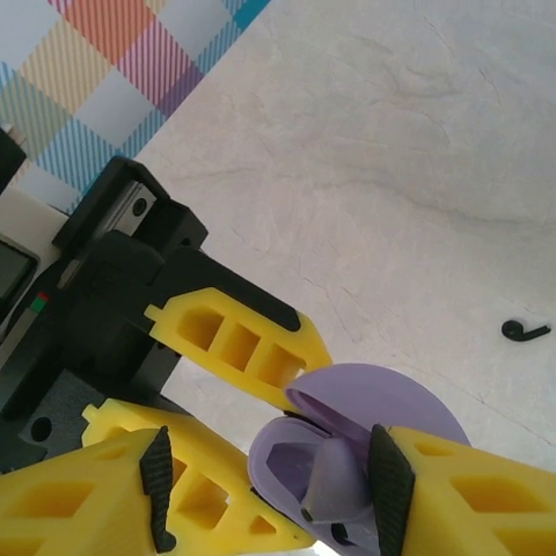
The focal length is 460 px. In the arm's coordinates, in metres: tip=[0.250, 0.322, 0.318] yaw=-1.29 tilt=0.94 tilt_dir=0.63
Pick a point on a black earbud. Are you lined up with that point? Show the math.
Black earbud: at (513, 330)
Going straight down, the gripper lands at: (299, 454)
Gap right in the picture: about 0.070 m
Gap up in the picture: about 0.096 m
Picture right, in the arm's axes = (cos(yaw), sin(yaw)) = (cos(-1.29), sin(-1.29)) = (0.277, -0.961)
Picture up, in the arm's axes = (-sin(yaw), cos(yaw)) = (0.961, 0.277)
Move = gap right * picture right + gap up * picture up = 0.070 * (0.277, -0.961) + 0.096 * (0.961, 0.277) = (0.112, -0.041) m
Goal = tip + move = (0.250, 0.322) + (0.112, -0.041) = (0.362, 0.281) m
Length of the move = sqrt(0.112^2 + (-0.041)^2) = 0.119 m
Lined up (within 0.02 m)? 0.119 >= 0.02, so no
